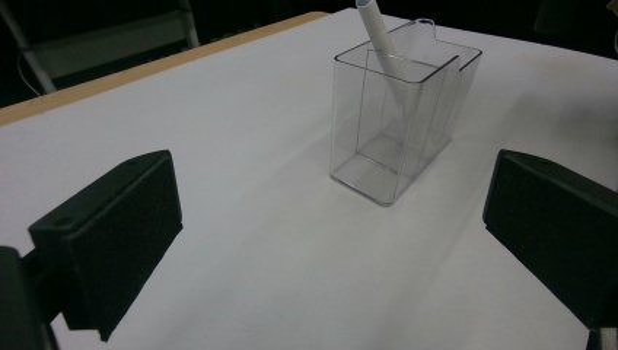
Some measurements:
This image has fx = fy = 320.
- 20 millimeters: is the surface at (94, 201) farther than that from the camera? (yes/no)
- yes
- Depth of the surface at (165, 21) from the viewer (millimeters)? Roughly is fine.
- 1720 millimeters
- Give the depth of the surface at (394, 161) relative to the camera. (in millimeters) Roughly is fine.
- 220 millimeters
